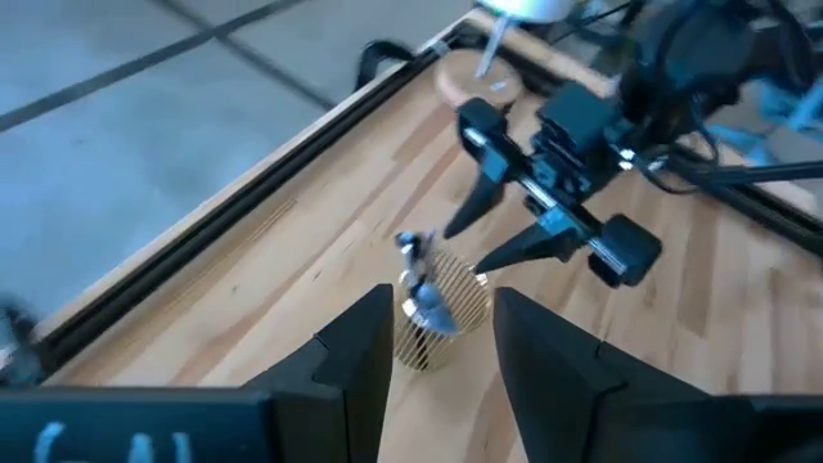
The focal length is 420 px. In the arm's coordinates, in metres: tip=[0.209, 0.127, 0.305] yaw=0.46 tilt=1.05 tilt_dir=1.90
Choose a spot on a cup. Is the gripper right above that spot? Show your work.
Cup: at (466, 293)
Where the gripper would land: below the picture
Offset right in the picture ≈ 0.084 m
Offset up in the picture ≈ 0.145 m
Picture right, in the arm's axes = (cos(yaw), sin(yaw)) = (cos(0.46), sin(0.46)) = (0.896, 0.444)
Picture up, in the arm's axes = (-sin(yaw), cos(yaw)) = (-0.444, 0.896)
Move = offset right × picture right + offset up × picture up = 0.084 × (0.896, 0.444) + 0.145 × (-0.444, 0.896) = (0.011, 0.167) m
New position = tip + move = (0.209, 0.127) + (0.011, 0.167) = (0.220, 0.294) m
Length of the move = √(0.011² + 0.167²) = 0.167 m
Lined up (within 0.02 m)? 0.167 ≥ 0.02, so no
